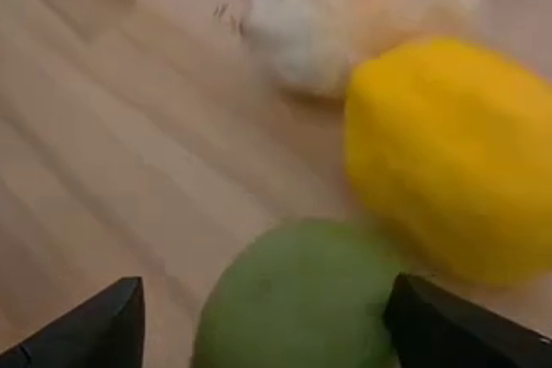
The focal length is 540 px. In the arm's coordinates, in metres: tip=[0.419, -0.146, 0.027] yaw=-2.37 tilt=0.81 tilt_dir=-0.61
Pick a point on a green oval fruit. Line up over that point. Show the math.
Green oval fruit: at (294, 338)
Where the gripper would land: (278, 303)
Offset right in the image ≈ 0.003 m
Offset up in the image ≈ -0.007 m
Image right, in the arm's axes = (cos(yaw), sin(yaw)) = (cos(-2.37), sin(-2.37)) = (-0.717, -0.697)
Image up, in the arm's axes = (-sin(yaw), cos(yaw)) = (0.697, -0.717)
Move = offset right × image right + offset up × image up = 0.003 × (-0.717, -0.697) + (-0.007) × (0.697, -0.717) = (-0.007, 0.003) m
Goal = tip + move = (0.419, -0.146) + (-0.007, 0.003) = (0.412, -0.143) m
Distance to move = √((-0.007)² + 0.003²) = 0.008 m
Lined up already (within 0.02 m)? 0.008 < 0.02, so yes
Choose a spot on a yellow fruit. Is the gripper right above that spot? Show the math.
Yellow fruit: at (477, 154)
Where the gripper would land: (278, 303)
Offset right in the image ≈ 0.042 m
Offset up in the image ≈ 0.027 m
Image right, in the arm's axes = (cos(yaw), sin(yaw)) = (cos(-2.37), sin(-2.37)) = (-0.717, -0.697)
Image up, in the arm's axes = (-sin(yaw), cos(yaw)) = (0.697, -0.717)
Move = offset right × image right + offset up × image up = 0.042 × (-0.717, -0.697) + 0.027 × (0.697, -0.717) = (-0.011, -0.049) m
Goal = tip + move = (0.419, -0.146) + (-0.011, -0.049) = (0.408, -0.195) m
Distance to move = √((-0.011)² + (-0.049)²) = 0.050 m
Lined up (within 0.02 m)? 0.050 ≥ 0.02, so no
